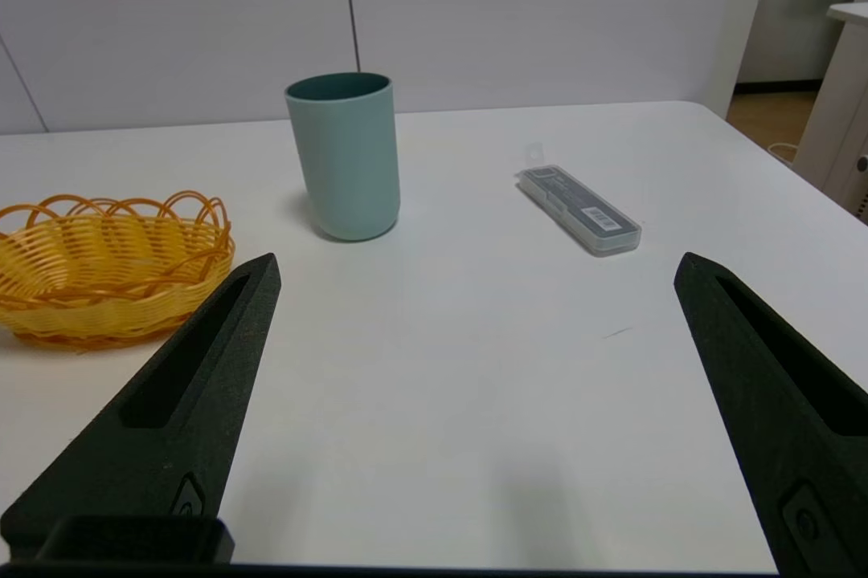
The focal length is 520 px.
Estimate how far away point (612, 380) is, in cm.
26.3
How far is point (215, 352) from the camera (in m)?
0.087
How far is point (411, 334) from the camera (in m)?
0.303
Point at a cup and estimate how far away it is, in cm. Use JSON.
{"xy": [345, 156], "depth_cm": 34.3}
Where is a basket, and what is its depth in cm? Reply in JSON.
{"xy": [73, 270], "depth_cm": 35.2}
